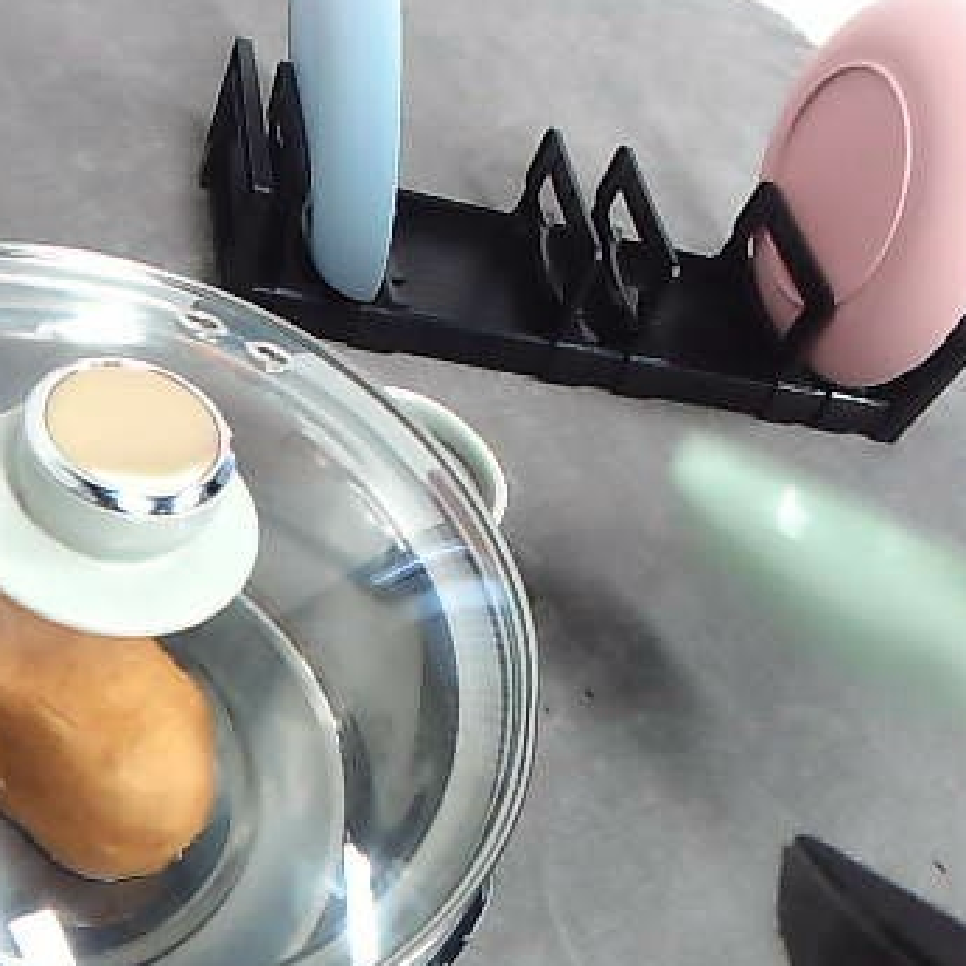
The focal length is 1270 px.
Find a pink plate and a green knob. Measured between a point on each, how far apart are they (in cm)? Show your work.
Pink plate: pixel (889, 183), depth ≈ 62.4 cm
Green knob: pixel (102, 485), depth ≈ 26.7 cm
Gap in the image plane ≈ 35.6 cm
Depth gap = 62.4 - 26.7 = 35.7 cm
Total distance = √(gap in the image plane² + depth gap²) = √(35.6² + 35.7²) = 50.4 cm
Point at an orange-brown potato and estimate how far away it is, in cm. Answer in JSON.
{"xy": [79, 735], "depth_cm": 33.4}
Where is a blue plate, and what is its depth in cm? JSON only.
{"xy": [343, 88], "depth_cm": 50.2}
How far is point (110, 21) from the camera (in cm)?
75.0
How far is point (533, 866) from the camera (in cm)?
48.1
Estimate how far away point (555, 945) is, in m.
0.46
